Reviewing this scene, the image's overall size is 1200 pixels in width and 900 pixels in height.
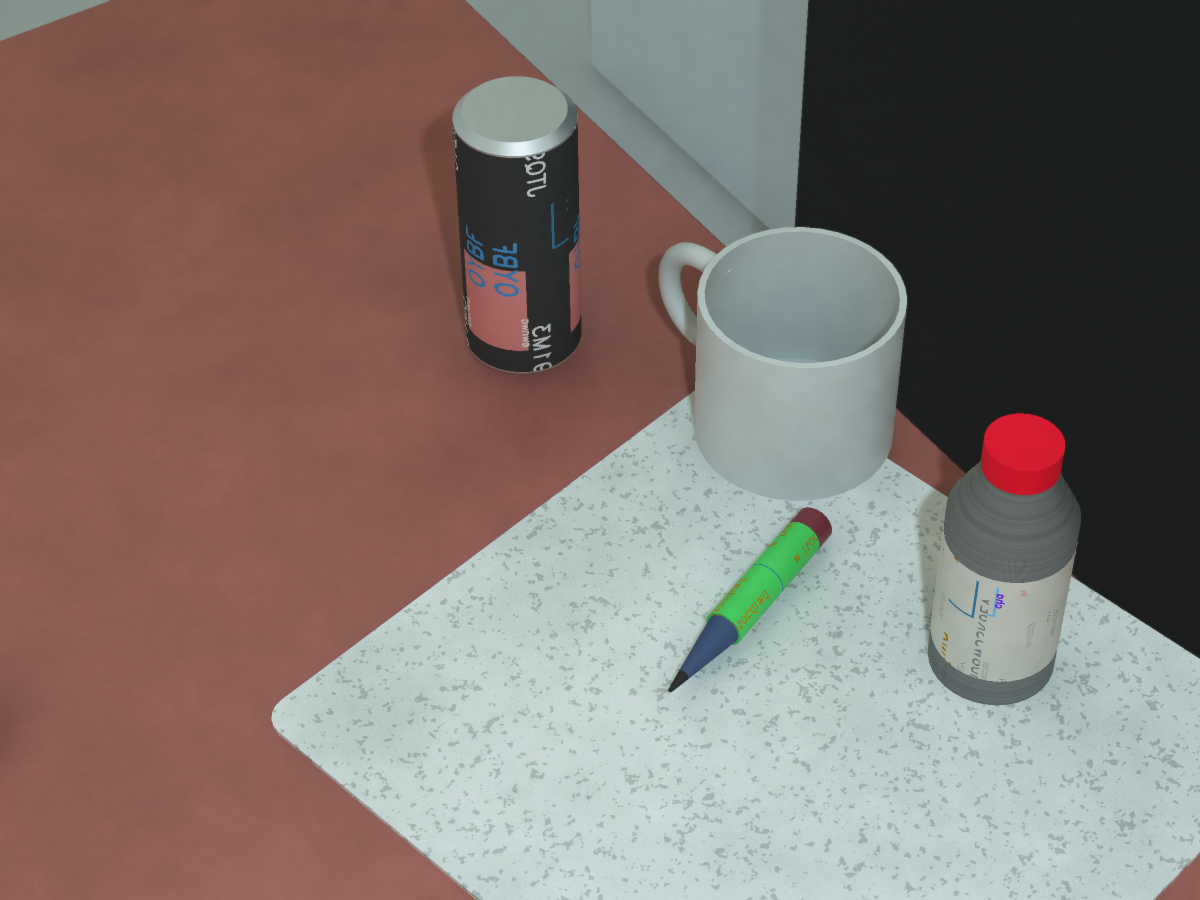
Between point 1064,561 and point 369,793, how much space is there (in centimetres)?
28.3

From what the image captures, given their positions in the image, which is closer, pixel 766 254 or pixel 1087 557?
pixel 766 254

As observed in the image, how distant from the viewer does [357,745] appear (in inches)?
39.92

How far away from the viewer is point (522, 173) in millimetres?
1075

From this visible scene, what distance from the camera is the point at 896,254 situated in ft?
5.706

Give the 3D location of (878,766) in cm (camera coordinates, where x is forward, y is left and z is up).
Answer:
(100.5, -10.9, -12.4)

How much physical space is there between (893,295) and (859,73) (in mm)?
624

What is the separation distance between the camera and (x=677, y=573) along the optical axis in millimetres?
1076

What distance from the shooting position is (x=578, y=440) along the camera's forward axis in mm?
1134

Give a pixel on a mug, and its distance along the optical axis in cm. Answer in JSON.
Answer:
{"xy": [799, 320], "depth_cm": 114.4}

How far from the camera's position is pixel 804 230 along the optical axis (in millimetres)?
1107

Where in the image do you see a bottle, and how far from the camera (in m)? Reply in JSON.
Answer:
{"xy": [1005, 566], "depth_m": 0.966}

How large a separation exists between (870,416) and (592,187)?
23.8 centimetres

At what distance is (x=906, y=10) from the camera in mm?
1608

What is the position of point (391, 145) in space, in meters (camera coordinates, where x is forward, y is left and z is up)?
(1.279, 0.104, 0.152)

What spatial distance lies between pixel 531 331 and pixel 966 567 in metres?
0.255

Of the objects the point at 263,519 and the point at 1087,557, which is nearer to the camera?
the point at 263,519

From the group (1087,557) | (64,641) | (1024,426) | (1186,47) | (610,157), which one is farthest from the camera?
(1087,557)

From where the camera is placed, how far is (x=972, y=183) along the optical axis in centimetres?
162.4
